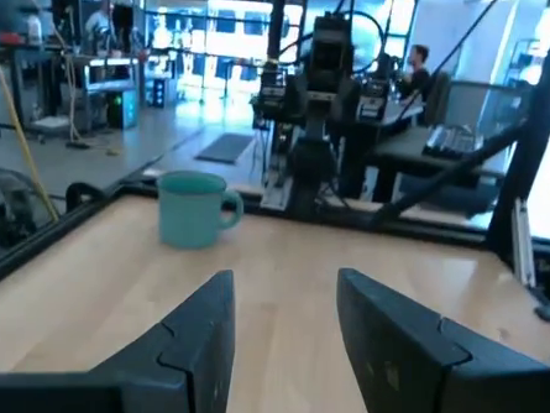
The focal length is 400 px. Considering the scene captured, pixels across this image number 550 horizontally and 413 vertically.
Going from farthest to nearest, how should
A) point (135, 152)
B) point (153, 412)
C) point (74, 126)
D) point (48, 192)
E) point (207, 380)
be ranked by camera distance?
1. point (74, 126)
2. point (135, 152)
3. point (48, 192)
4. point (207, 380)
5. point (153, 412)

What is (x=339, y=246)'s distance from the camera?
0.703 metres

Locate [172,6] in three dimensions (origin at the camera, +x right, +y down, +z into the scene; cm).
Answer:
(-129.1, -250.0, 494.5)

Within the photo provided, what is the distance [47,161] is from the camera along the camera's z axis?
144.74 inches

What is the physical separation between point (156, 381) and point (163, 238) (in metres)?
0.606

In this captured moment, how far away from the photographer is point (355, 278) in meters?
0.098

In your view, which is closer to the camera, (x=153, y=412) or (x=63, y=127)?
(x=153, y=412)

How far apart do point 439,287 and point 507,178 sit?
0.259 meters

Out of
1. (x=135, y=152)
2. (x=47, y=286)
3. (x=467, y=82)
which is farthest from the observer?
(x=135, y=152)

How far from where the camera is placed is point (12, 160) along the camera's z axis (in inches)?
141.23

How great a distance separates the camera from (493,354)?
0.208ft

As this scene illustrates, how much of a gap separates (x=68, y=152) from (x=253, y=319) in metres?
4.170

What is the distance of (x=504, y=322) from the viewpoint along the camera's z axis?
1.794ft

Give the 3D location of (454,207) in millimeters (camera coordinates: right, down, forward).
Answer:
(536, 2, 1241)

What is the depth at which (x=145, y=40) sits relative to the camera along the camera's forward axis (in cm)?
496.7

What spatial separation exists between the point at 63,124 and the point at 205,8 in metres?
2.266

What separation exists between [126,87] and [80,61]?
618 millimetres

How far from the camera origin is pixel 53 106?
4.807 m

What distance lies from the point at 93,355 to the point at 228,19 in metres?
5.245

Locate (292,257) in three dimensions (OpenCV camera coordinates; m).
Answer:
(0.026, 0.082, 0.641)

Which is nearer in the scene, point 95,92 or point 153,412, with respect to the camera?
point 153,412

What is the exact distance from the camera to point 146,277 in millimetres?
533

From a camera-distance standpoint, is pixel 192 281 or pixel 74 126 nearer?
pixel 192 281
